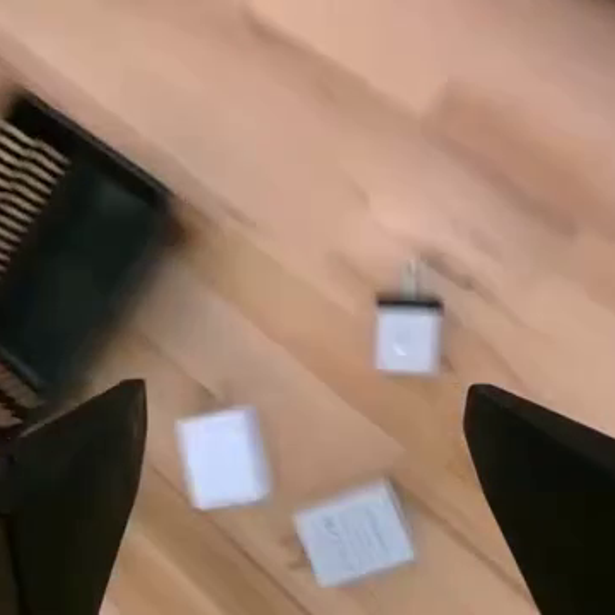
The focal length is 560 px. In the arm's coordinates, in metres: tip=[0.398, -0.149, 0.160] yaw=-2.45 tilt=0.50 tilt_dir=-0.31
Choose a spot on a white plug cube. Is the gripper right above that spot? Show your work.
White plug cube: at (410, 316)
Going straight down, the gripper lands at: (374, 369)
Error right in the image ≈ 0.016 m
Error up in the image ≈ 0.023 m
Image right, in the arm's axes = (cos(yaw), sin(yaw)) = (cos(-2.45), sin(-2.45)) = (-0.770, -0.638)
Image up, in the arm's axes = (-sin(yaw), cos(yaw)) = (0.638, -0.770)
Move = error right · image right + error up · image up = 0.016 · (-0.770, -0.638) + 0.023 · (0.638, -0.770) = (0.002, -0.028) m
New position = tip + move = (0.398, -0.149) + (0.002, -0.028) = (0.400, -0.177) m
Length of the move = √(0.002² + (-0.028)²) = 0.028 m
Lined up (within 0.02 m)? 0.028 ≥ 0.02, so no
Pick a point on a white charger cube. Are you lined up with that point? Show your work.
White charger cube: at (228, 475)
Going straight down, the gripper lands at: (374, 369)
Error right in the image ≈ -0.066 m
Error up in the image ≈ -0.050 m
Image right, in the arm's axes = (cos(yaw), sin(yaw)) = (cos(-2.45), sin(-2.45)) = (-0.770, -0.638)
Image up, in the arm's axes = (-sin(yaw), cos(yaw)) = (0.638, -0.770)
Move = error right · image right + error up · image up = -0.066 · (-0.770, -0.638) + (-0.050) · (0.638, -0.770) = (0.019, 0.081) m
New position = tip + move = (0.398, -0.149) + (0.019, 0.081) = (0.417, -0.068) m
Length of the move = √(0.019² + 0.081²) = 0.083 m
Lined up (within 0.02 m)? 0.083 ≥ 0.02, so no
